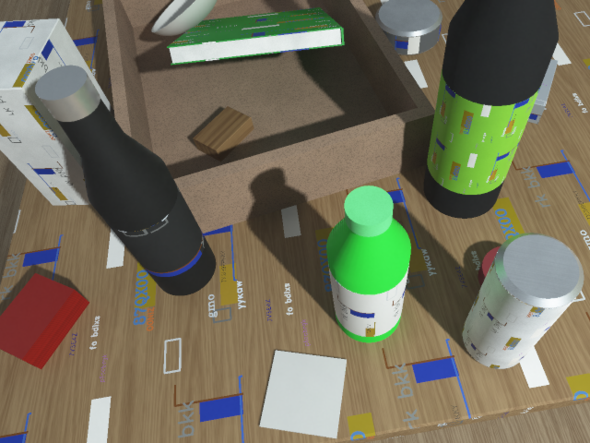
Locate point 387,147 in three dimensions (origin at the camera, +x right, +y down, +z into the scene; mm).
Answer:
(92, -73, 470)

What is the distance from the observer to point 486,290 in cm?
32.0

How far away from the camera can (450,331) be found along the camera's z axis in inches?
16.10

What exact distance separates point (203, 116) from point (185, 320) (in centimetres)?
26.1

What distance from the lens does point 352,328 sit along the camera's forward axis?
395 millimetres

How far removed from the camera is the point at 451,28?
0.339 meters

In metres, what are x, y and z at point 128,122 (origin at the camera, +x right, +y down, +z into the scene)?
(-0.167, -0.100, 0.493)

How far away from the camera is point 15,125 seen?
1.437 ft

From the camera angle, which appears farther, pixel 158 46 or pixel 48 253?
pixel 158 46

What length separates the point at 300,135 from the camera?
554mm

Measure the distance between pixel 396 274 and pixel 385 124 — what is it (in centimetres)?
18.4

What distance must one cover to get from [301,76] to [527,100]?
0.324 m

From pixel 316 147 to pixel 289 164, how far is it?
0.099 feet

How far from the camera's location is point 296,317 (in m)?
0.435

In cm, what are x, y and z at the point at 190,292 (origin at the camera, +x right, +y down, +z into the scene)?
(-9.8, 6.7, 45.9)

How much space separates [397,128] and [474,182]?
0.088 meters

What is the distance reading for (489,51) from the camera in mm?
315

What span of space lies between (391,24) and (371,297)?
0.404 meters

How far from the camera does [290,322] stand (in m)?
0.433
